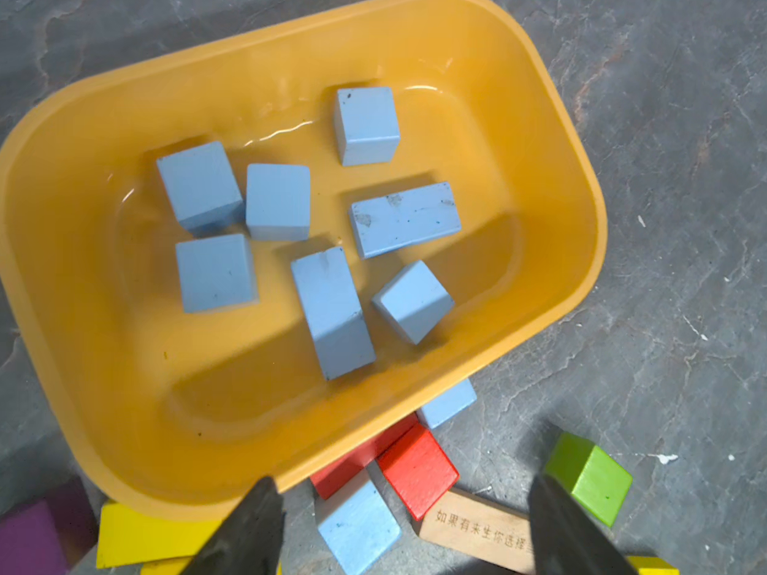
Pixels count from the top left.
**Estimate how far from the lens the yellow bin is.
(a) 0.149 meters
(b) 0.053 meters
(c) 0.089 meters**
a

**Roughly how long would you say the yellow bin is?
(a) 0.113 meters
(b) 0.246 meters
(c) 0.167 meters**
b

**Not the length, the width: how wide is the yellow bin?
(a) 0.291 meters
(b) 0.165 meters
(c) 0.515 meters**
b

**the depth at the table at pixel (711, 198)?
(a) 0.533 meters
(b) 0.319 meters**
b

